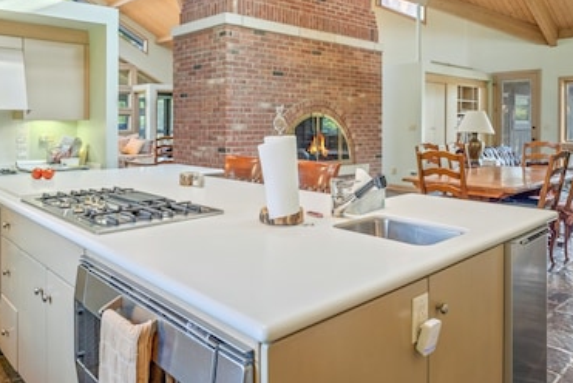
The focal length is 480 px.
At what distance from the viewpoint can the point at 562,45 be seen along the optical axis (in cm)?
921

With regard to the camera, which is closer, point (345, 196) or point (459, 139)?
point (345, 196)

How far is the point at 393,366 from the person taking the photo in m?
1.22

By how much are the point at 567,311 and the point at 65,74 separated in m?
4.60

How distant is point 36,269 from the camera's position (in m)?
1.88

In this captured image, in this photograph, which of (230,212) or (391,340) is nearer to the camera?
(391,340)

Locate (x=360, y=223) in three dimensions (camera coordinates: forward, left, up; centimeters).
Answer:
(183, -27, -11)

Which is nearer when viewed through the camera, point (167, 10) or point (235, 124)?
point (235, 124)

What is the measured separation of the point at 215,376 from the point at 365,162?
5407 mm

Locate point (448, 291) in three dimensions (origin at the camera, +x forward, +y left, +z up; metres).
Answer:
(1.41, -0.45, -0.28)

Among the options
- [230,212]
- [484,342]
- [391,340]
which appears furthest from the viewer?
[230,212]

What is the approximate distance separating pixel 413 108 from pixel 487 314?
7190 millimetres

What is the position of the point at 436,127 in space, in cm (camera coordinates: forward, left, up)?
(910, -279, 123)

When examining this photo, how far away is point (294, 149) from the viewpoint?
1601 mm

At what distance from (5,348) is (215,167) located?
2808mm

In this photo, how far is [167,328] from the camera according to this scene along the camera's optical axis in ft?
3.57

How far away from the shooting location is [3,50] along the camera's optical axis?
4.13m

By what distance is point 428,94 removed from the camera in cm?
883

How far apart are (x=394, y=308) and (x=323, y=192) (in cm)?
161

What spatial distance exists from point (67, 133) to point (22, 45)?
98cm

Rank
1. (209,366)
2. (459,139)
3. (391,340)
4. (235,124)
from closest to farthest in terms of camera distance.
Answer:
1. (209,366)
2. (391,340)
3. (235,124)
4. (459,139)

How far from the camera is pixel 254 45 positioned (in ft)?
15.8

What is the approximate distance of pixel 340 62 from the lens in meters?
5.76
